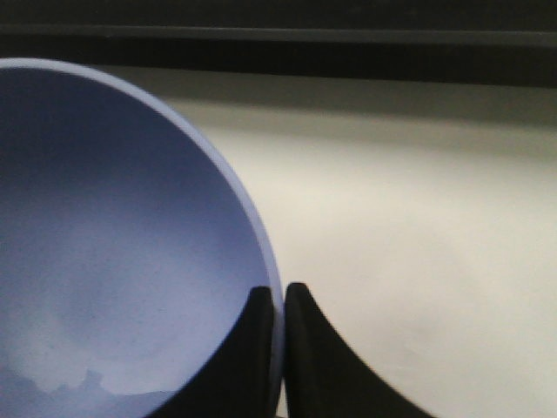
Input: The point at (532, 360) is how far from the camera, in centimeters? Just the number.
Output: 33.6
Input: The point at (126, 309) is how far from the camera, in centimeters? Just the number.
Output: 16.5
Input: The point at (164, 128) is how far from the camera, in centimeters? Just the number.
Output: 14.1
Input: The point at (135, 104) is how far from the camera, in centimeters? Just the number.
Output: 13.5
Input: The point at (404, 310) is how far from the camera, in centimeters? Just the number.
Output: 35.7
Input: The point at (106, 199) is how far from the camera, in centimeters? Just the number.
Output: 16.1
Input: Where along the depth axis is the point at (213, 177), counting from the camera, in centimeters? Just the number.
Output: 14.7
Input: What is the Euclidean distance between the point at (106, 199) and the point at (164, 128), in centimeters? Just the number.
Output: 4.1
